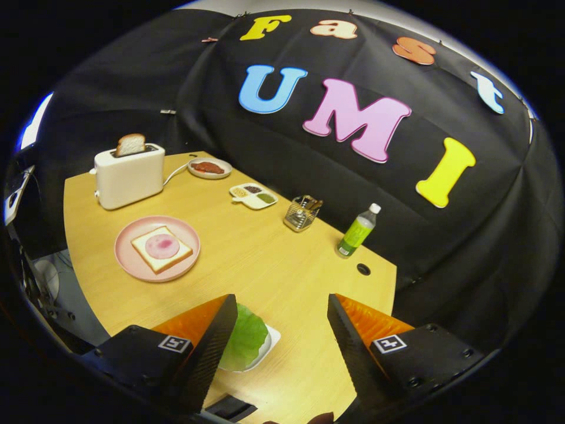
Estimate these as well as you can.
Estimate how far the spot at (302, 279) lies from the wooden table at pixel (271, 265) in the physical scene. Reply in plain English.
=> The actual distance between the wooden table at pixel (271, 265) and the spot at (302, 279) is close to 86 millimeters.
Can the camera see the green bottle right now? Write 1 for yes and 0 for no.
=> 1
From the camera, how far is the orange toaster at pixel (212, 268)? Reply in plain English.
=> The camera can't see the orange toaster from here.
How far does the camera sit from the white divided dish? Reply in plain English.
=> The white divided dish sits 705 millimeters from the camera.
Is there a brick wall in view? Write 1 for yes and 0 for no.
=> 0
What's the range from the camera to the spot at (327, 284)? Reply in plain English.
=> The z-distance from the camera to the spot at (327, 284) is 445 millimeters.
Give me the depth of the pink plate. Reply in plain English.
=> The estimated depth of the pink plate from the camera is 288 millimeters.
